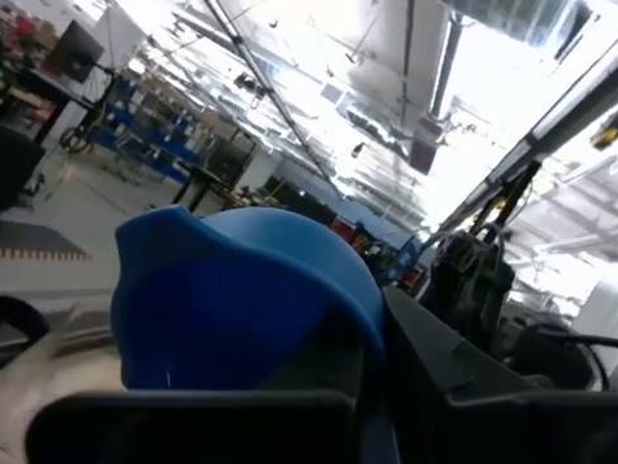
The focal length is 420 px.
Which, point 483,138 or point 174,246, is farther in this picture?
point 483,138

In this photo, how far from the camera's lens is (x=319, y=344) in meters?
0.072

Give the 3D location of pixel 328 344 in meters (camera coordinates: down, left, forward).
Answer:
(0.020, -0.004, 0.072)

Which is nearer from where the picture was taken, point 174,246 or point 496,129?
point 174,246

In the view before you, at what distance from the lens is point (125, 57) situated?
4540 millimetres

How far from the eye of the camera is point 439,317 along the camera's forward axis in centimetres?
52.3

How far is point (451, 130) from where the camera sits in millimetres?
4197

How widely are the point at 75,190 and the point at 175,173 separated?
4.229 feet

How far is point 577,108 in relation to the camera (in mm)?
1980

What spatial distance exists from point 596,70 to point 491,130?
85.58 inches

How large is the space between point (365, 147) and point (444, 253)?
486.3 cm

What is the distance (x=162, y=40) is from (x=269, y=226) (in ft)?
18.635

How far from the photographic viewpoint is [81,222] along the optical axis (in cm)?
404.4

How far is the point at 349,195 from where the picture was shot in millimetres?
5478

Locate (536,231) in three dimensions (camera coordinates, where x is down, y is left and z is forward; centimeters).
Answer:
(-0.8, -280.9, 495.7)

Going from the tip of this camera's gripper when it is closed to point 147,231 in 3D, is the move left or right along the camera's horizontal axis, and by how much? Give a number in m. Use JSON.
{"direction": "left", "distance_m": 0.049}

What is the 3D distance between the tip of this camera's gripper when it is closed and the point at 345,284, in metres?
0.026

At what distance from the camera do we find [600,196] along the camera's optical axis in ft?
12.592

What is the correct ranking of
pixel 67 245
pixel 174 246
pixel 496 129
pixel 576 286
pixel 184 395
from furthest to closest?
pixel 576 286 > pixel 496 129 > pixel 67 245 > pixel 174 246 > pixel 184 395

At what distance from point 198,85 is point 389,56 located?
2.629m

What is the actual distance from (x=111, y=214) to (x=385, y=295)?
5324 millimetres

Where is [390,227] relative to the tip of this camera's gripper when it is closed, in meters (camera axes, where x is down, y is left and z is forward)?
(-0.076, -1.018, 5.101)

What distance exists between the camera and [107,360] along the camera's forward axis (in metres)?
0.609

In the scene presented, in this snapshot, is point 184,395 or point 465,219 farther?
point 465,219

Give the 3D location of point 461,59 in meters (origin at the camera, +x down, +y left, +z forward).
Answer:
(-1.371, -1.219, 3.249)

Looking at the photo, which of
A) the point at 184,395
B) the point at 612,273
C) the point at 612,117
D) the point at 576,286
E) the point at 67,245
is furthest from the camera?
the point at 576,286

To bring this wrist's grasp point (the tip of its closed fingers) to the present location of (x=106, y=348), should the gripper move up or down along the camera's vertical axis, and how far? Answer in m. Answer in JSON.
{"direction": "down", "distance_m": 0.152}
